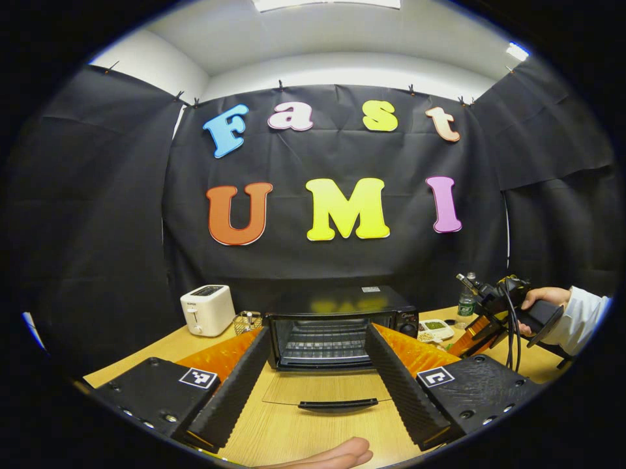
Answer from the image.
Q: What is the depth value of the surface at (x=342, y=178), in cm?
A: Around 87.5 cm.
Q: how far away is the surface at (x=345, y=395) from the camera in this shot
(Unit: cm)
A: Looks like 30.9 cm.
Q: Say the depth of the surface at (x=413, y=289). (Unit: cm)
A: I'd say 78.7 cm.
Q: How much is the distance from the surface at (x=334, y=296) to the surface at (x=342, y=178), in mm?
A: 582 mm or so.
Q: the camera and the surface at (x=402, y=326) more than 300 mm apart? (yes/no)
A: Yes.
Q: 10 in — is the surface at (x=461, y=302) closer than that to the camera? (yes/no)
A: No.
